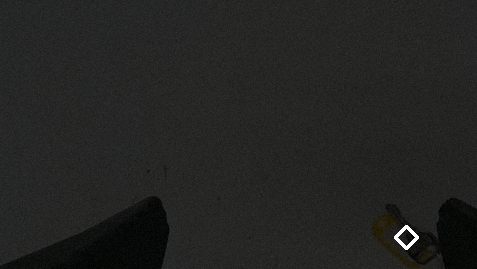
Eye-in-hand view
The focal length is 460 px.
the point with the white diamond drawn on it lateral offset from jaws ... 7.6cm to the right
